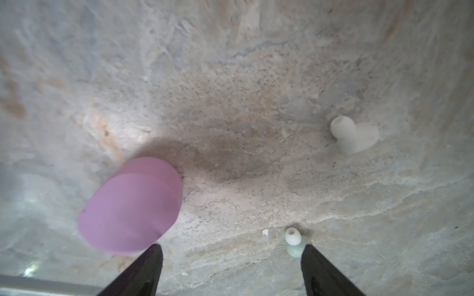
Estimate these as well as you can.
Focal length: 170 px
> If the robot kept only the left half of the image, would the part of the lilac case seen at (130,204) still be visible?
yes
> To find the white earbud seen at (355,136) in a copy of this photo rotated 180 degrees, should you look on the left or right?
left
